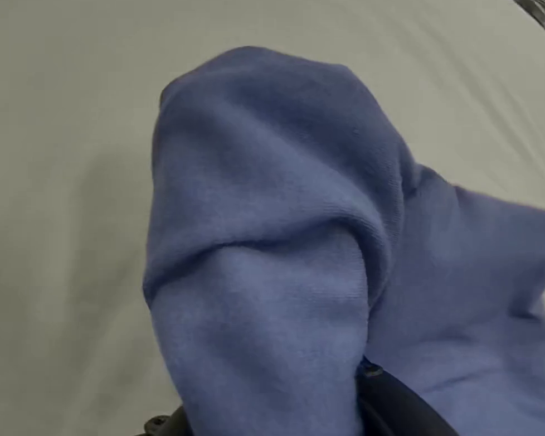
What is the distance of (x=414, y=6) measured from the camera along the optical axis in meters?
0.252

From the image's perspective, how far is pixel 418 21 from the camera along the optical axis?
240 mm

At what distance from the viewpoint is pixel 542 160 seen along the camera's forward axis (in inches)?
8.34

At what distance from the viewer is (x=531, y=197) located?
0.626ft

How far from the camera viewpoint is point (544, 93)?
278 millimetres

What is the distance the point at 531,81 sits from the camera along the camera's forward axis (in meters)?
0.275

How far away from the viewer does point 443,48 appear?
227 mm

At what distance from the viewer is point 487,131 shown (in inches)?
8.02
